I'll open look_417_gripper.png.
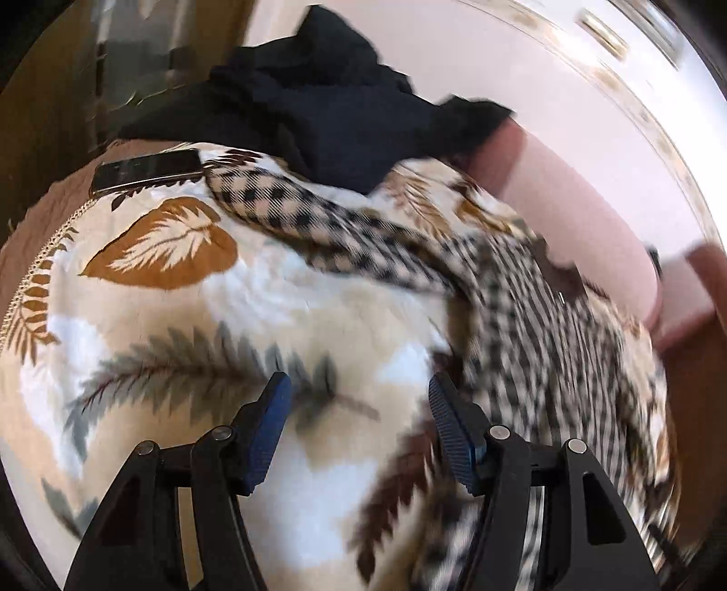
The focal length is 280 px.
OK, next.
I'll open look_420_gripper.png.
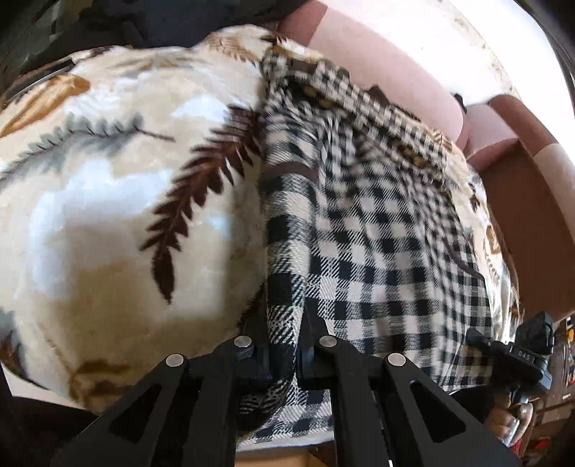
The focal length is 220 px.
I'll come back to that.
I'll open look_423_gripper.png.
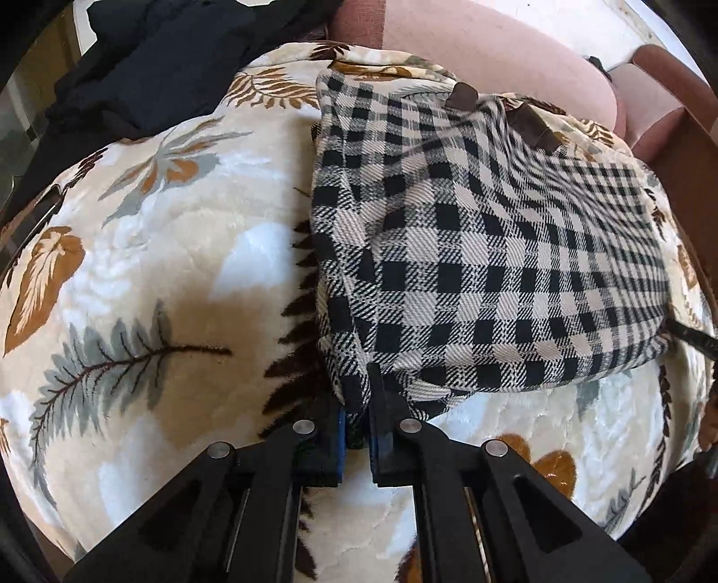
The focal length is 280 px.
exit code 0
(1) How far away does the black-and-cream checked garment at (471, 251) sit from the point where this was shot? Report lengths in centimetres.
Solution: 12.9 centimetres
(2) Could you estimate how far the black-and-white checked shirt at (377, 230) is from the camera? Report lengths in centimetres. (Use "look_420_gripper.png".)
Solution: 17.6 centimetres
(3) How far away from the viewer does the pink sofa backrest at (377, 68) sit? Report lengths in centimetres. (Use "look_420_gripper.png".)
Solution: 46.3 centimetres
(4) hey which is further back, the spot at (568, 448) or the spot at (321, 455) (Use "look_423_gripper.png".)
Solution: The spot at (568, 448)
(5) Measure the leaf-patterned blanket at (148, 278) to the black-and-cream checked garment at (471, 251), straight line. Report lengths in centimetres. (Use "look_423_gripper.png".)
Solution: 19.3 centimetres
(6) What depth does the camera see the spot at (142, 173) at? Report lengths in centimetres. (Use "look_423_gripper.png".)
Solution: 18.6 centimetres
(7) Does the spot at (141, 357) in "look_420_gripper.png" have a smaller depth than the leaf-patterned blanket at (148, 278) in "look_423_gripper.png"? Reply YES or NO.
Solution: YES
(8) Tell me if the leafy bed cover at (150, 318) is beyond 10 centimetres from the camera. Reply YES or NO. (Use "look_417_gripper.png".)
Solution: YES
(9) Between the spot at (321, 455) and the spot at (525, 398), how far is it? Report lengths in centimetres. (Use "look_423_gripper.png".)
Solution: 13.3 centimetres
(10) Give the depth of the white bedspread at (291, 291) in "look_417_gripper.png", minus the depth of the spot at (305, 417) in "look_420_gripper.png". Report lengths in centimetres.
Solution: 12.4 centimetres
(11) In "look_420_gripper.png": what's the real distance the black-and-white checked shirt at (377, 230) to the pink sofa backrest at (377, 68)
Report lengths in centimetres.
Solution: 60.7 centimetres
